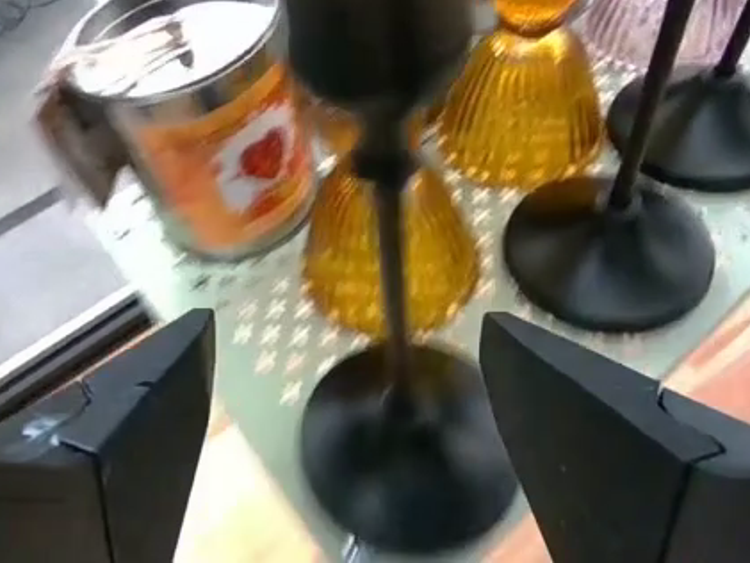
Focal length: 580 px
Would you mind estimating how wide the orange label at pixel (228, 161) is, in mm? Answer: 60
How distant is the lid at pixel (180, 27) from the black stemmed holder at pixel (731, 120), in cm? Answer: 22
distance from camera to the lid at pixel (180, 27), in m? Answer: 0.21
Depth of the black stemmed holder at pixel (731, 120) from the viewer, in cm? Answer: 22
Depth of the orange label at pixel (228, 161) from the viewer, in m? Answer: 0.20
